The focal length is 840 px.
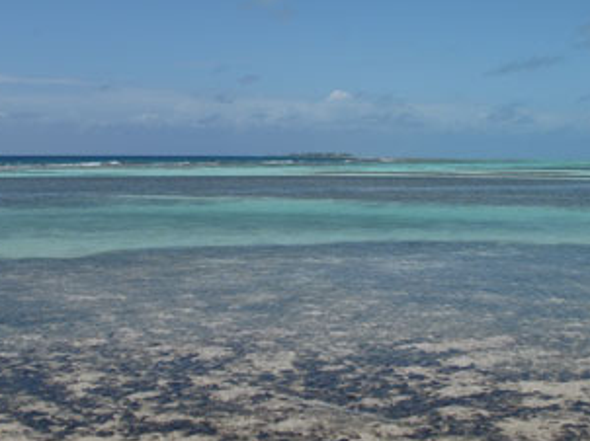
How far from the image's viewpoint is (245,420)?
541 centimetres

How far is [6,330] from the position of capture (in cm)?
822

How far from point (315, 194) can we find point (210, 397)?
98.3 ft

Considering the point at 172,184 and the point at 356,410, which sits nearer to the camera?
the point at 356,410

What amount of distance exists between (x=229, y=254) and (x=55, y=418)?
9.16 m

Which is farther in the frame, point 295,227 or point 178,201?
point 178,201

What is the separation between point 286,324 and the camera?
8.46 metres

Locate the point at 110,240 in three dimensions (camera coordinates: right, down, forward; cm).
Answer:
(-362, 41, 1680)

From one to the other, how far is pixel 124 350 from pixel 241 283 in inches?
154

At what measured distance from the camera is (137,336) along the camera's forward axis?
7943mm

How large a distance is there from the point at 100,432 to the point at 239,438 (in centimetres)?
86

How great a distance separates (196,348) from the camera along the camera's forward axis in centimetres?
746

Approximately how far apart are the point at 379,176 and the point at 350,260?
160ft

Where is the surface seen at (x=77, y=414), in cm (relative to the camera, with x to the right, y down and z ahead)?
(-142, 127, 555)

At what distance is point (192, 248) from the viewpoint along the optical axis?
51.1 feet

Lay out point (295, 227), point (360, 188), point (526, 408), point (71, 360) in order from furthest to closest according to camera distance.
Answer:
point (360, 188), point (295, 227), point (71, 360), point (526, 408)

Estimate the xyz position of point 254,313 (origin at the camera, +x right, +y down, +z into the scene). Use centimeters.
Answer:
(-43, 101, 910)

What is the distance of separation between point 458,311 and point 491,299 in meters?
0.94

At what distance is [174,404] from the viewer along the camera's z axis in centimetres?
575

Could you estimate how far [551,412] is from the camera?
5.49 meters

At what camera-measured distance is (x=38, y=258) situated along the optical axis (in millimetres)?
13995

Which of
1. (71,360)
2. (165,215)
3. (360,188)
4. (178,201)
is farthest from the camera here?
(360,188)

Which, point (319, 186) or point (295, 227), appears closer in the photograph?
point (295, 227)
